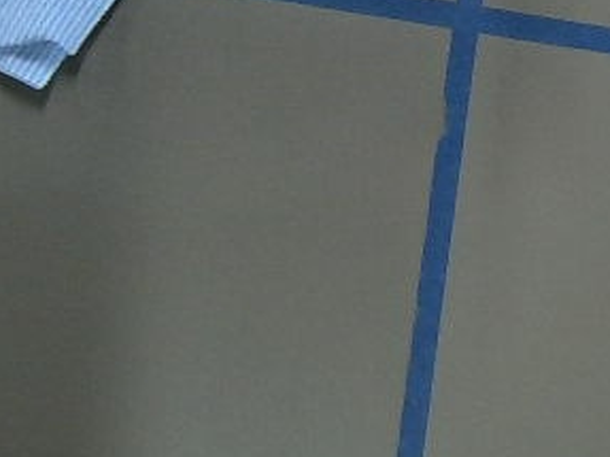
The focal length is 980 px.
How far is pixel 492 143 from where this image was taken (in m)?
0.358

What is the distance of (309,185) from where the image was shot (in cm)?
35.5

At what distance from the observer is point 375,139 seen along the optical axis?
0.356 m

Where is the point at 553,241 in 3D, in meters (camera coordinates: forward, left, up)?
(0.360, -0.093, -0.005)

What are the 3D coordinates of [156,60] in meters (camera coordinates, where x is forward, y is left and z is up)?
(0.351, 0.052, 0.060)

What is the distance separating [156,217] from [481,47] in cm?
13.3

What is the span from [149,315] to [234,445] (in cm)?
5.5

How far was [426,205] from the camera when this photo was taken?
1.172 ft

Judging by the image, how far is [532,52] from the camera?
35.8cm

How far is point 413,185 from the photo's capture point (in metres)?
0.357

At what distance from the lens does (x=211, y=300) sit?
353mm

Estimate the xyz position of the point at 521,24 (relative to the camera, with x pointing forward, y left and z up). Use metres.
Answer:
(0.358, -0.081, 0.076)

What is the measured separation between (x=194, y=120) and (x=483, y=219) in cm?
11.1

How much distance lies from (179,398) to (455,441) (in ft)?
0.331

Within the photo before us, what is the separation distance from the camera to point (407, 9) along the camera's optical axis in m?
0.355

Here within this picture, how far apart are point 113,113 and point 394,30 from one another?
10.4 cm

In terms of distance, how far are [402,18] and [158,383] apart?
15.7 centimetres

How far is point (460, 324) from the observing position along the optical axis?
0.359 m
